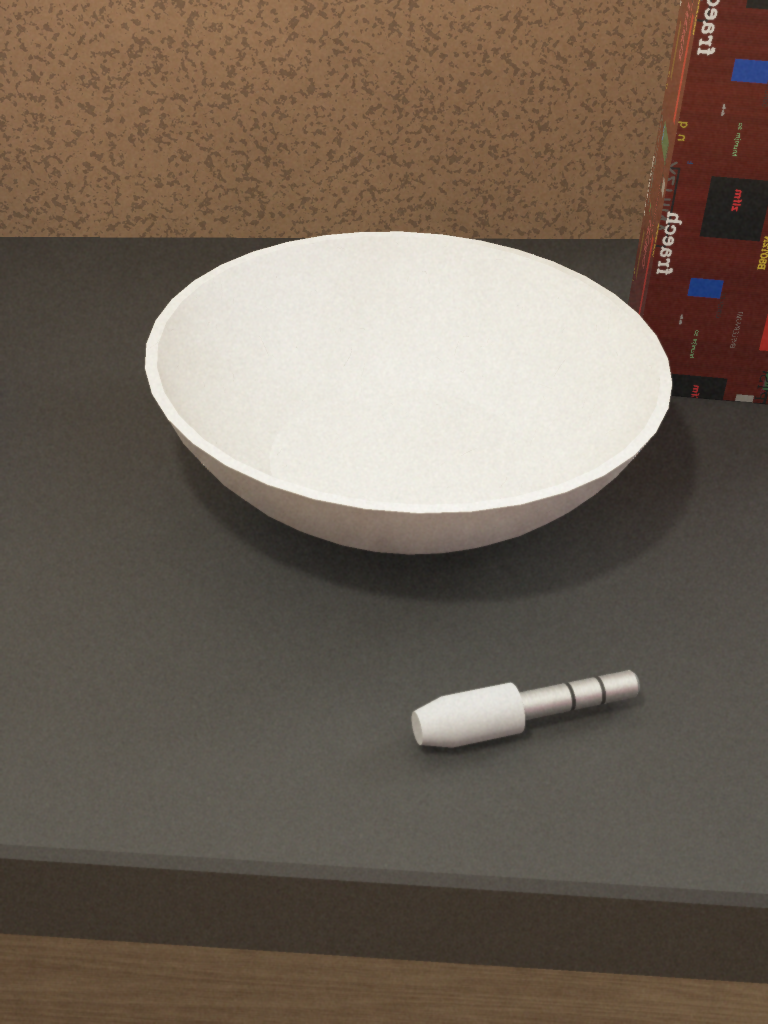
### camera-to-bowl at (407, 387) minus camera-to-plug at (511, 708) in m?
0.110

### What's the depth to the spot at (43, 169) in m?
0.477

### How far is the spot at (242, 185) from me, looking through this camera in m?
0.486

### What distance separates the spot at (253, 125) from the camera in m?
0.473

